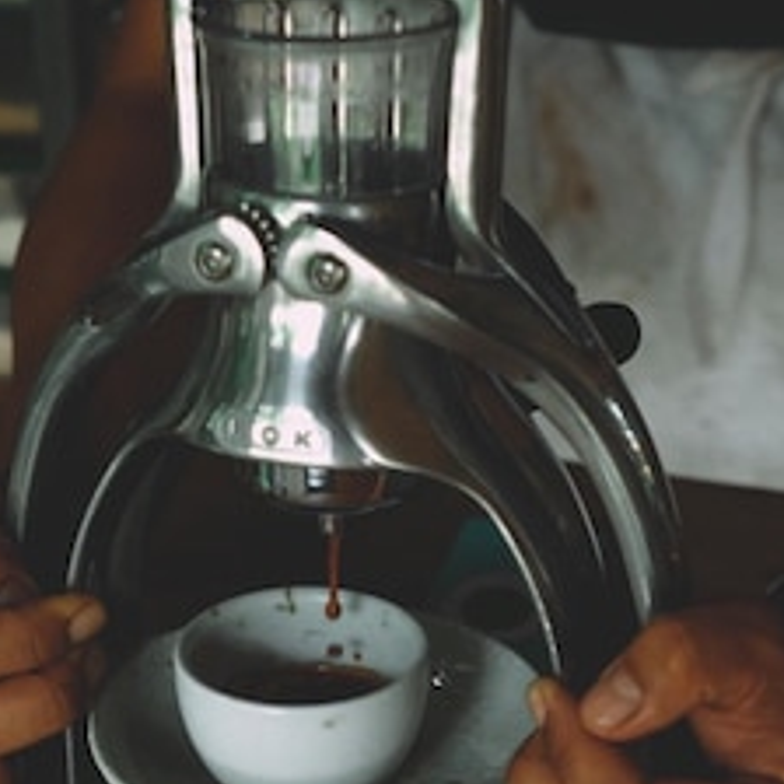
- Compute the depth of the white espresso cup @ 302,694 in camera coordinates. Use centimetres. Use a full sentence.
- Seen from the camera, the white espresso cup @ 302,694 lies at a depth of 80.0 cm.
